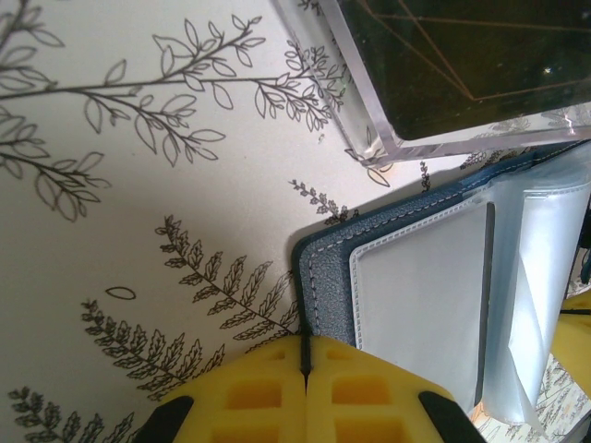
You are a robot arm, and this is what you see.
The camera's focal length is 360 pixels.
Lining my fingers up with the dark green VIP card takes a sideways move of 26 millimetres right.
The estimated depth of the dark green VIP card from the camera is 63 millimetres.
